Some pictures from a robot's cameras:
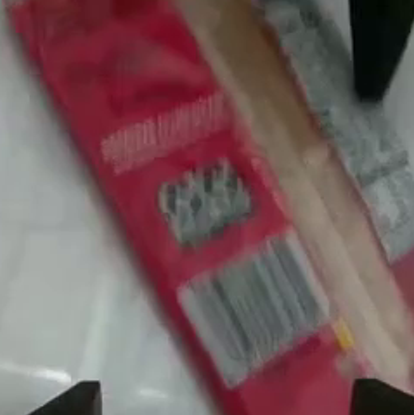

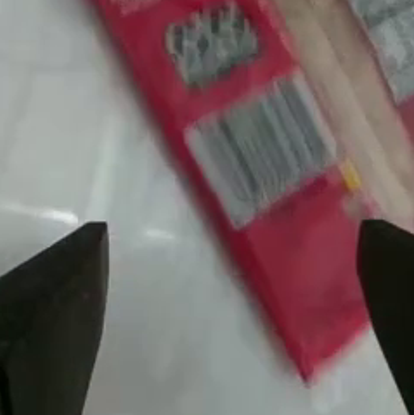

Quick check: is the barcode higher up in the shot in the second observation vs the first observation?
yes
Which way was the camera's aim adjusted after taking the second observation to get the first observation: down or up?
up
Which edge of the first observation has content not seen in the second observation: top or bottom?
top
